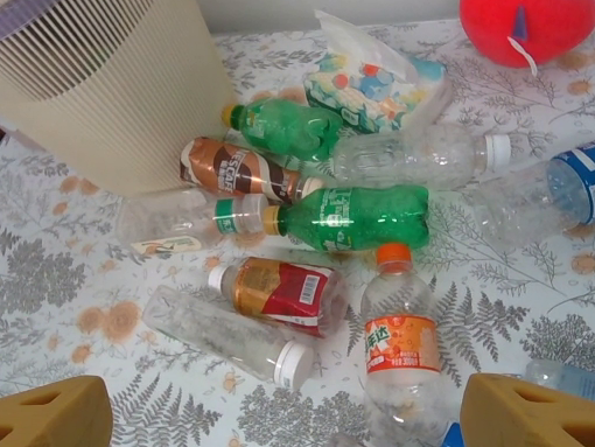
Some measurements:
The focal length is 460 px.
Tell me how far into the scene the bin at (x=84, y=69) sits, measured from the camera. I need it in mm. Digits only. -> 390
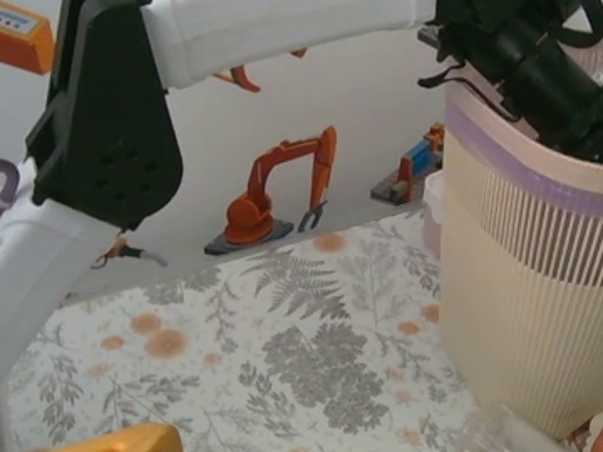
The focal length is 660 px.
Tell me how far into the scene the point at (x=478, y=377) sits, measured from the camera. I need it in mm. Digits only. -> 610
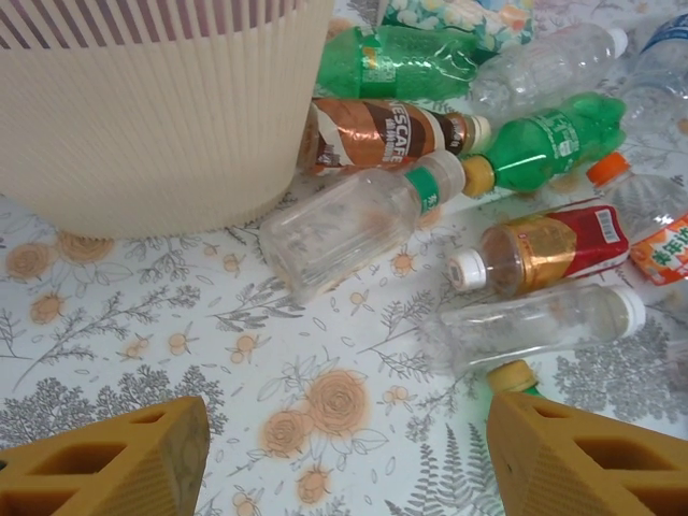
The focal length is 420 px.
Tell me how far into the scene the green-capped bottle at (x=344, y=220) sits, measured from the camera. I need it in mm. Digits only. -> 304
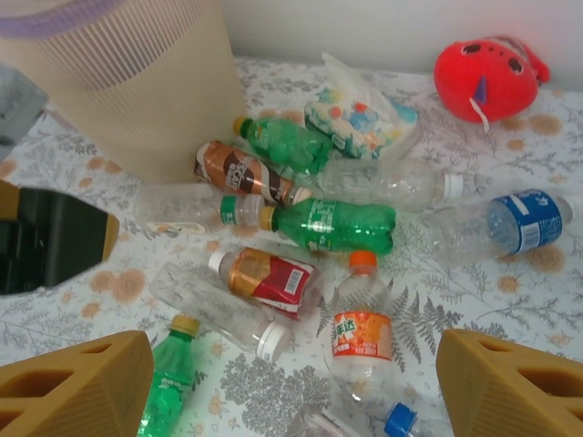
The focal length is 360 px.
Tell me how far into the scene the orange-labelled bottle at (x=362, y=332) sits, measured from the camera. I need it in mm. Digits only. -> 338
